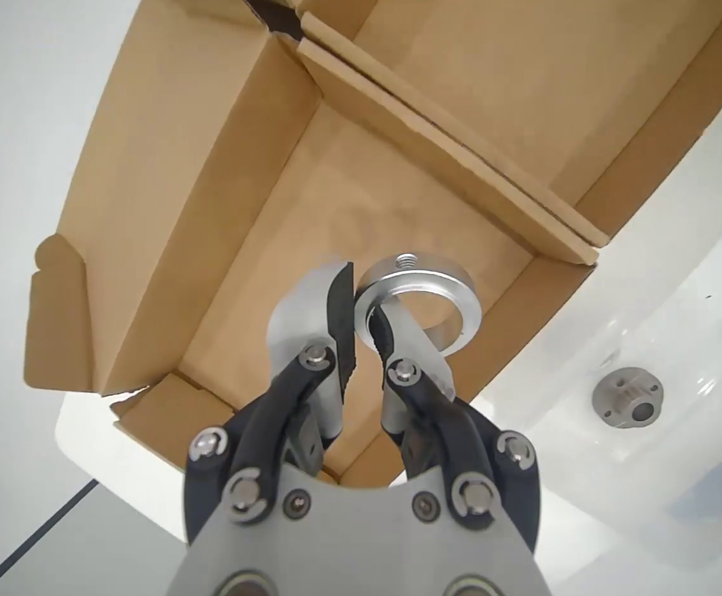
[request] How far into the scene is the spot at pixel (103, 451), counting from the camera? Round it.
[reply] Along the camera's viewing axis, the spot at pixel (103, 451) is 36 centimetres out.
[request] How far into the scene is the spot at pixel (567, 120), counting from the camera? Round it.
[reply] Along the camera's viewing axis, the spot at pixel (567, 120) is 20 centimetres out.
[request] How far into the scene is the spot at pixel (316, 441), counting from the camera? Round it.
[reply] Along the camera's viewing axis, the spot at pixel (316, 441) is 9 centimetres out.
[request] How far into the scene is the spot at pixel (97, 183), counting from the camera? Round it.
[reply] Along the camera's viewing axis, the spot at pixel (97, 183) is 33 centimetres out.
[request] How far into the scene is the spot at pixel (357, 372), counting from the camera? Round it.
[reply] Along the camera's viewing axis, the spot at pixel (357, 372) is 28 centimetres out.
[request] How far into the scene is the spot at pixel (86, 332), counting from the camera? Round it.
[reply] Along the camera's viewing axis, the spot at pixel (86, 332) is 29 centimetres out.
